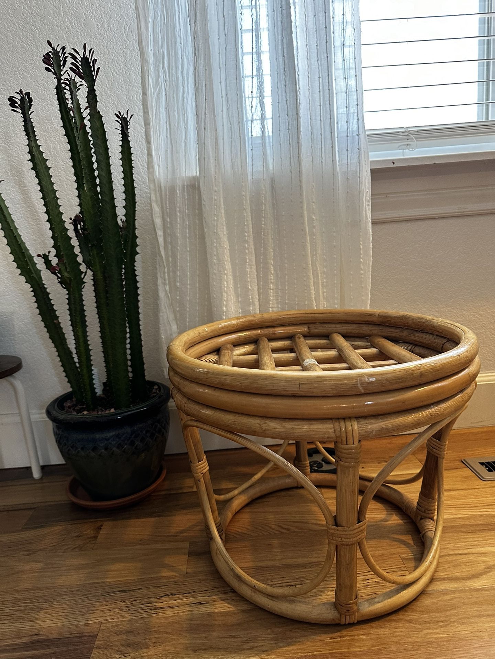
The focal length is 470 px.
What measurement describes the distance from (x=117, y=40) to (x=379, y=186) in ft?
2.53

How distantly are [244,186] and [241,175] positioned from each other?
0.03 metres

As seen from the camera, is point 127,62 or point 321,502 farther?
point 127,62

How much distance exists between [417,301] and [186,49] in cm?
89

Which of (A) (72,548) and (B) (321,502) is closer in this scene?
(B) (321,502)

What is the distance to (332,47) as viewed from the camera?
3.53 feet

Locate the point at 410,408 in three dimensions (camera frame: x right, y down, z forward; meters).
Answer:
(0.22, 0.11, 0.64)

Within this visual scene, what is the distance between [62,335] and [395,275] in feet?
2.97

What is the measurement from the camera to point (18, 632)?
0.77 m

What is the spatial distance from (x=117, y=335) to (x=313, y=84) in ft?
2.40

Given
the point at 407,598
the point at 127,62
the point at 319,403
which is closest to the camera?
the point at 319,403

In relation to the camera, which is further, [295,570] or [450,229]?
[450,229]

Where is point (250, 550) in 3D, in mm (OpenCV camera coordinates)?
(6, 433, 926)

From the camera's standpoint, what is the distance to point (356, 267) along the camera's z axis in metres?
1.18

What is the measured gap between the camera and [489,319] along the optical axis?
138 centimetres

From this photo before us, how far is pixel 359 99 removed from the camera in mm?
1105

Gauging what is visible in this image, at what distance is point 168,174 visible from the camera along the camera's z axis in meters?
1.14

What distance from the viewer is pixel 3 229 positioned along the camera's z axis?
1.05 metres

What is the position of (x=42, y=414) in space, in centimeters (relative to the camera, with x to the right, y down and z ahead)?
(-59, 24, 135)

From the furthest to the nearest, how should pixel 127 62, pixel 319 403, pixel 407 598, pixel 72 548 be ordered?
pixel 127 62, pixel 72 548, pixel 407 598, pixel 319 403

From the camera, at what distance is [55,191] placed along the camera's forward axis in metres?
1.09

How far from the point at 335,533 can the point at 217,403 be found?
256 mm

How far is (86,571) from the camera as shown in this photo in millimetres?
902
